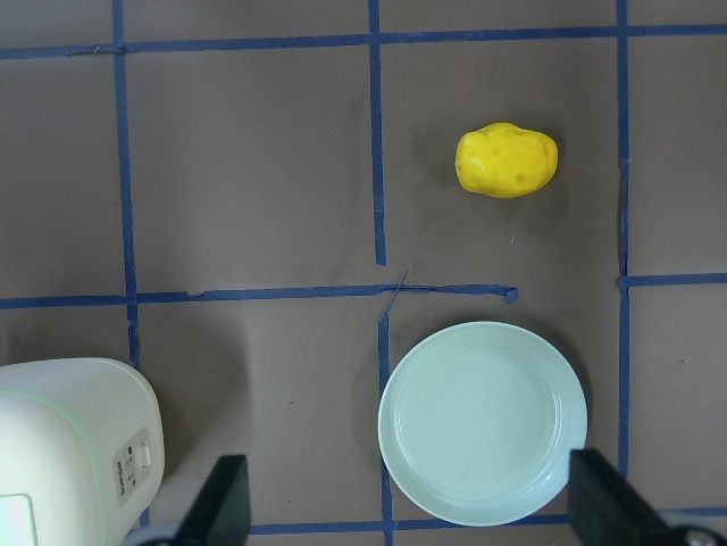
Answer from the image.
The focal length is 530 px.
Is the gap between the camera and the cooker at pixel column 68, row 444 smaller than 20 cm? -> no
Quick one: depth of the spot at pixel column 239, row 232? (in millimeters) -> 513
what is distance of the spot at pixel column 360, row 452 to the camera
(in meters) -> 0.529
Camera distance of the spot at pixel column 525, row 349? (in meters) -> 0.507
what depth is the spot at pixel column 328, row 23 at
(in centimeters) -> 50.0
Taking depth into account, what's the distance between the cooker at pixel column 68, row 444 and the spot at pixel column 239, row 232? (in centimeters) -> 23.3
